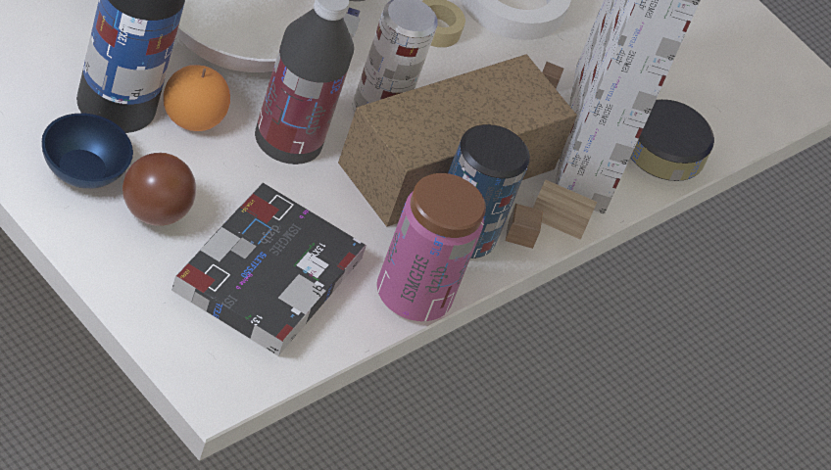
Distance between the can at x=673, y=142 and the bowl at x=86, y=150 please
1.9 feet
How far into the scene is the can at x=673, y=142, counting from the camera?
9.1 feet
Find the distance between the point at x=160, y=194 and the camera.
8.3 feet
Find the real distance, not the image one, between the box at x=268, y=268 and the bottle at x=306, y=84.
0.6 feet
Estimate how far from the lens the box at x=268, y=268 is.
8.3 feet
